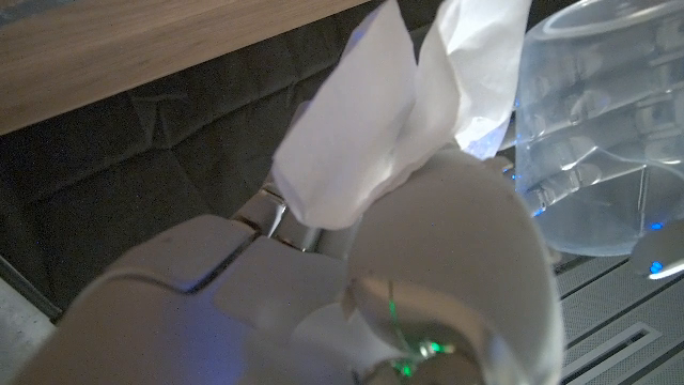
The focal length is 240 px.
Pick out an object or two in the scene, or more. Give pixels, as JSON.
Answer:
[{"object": "tissue", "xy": [395, 118]}, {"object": "cup", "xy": [588, 139]}]

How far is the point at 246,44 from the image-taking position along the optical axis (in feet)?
1.345

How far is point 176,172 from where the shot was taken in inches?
18.28

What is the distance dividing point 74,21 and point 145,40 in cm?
7.5

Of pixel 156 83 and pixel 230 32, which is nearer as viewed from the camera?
pixel 230 32

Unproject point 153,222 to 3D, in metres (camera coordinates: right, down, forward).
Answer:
(-0.390, 0.041, 0.480)

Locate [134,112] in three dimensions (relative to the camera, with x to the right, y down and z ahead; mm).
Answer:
(-376, -144, 421)

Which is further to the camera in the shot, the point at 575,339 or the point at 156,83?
the point at 575,339

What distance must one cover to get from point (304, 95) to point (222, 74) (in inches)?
5.83

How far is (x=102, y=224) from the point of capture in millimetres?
460

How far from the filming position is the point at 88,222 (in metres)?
0.454

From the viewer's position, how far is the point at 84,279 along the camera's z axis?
0.479m

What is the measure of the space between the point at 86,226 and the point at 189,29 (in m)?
0.420

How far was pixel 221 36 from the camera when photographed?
34.9cm

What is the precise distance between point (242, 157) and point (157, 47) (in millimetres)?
208

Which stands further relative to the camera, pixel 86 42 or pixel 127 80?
pixel 127 80

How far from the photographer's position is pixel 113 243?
47.3 centimetres

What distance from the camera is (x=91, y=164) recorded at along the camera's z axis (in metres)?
0.429
